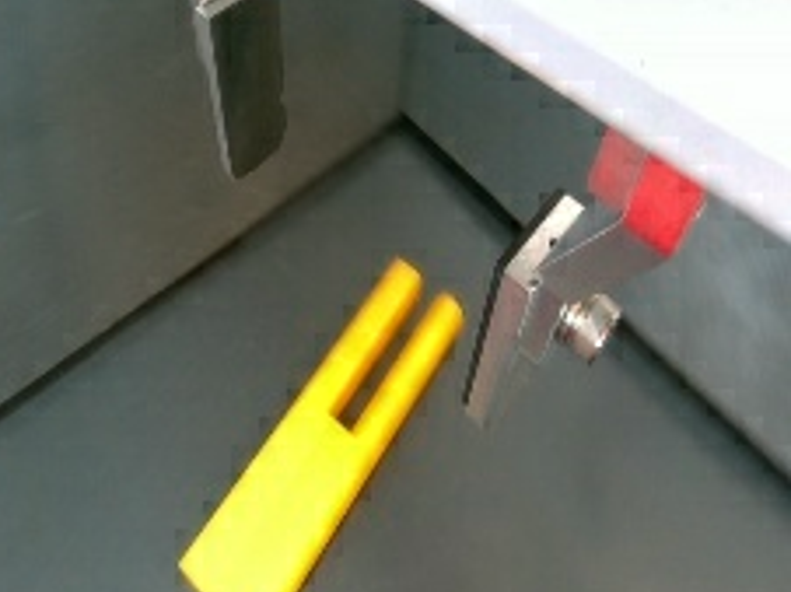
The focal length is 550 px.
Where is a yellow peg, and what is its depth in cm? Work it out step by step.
Position in the image: (253, 555)
Opposite edges: (277, 426), (366, 482)
Size in the image = √((366 − 277)² + (482 − 426)²) = 105 px
Actual size ≈ 4.1 cm
Distance from the camera = focal length × actual size / size in the image = 550 × 4.1 / 105 = 21.5 cm
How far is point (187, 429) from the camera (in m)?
0.25
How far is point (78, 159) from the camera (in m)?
0.25
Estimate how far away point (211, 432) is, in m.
0.25
